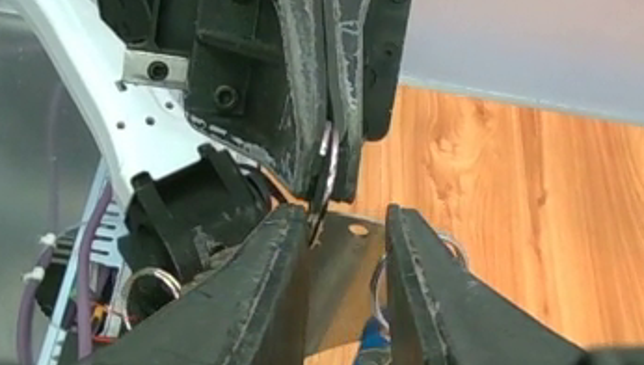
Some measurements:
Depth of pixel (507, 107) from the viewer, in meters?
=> 0.789 meters
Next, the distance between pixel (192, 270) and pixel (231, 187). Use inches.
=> 2.3 inches
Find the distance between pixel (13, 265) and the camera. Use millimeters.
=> 607 millimeters
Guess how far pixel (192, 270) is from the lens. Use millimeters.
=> 486 millimeters
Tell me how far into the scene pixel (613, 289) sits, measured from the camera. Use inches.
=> 26.9 inches
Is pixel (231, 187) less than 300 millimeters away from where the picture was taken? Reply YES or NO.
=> NO
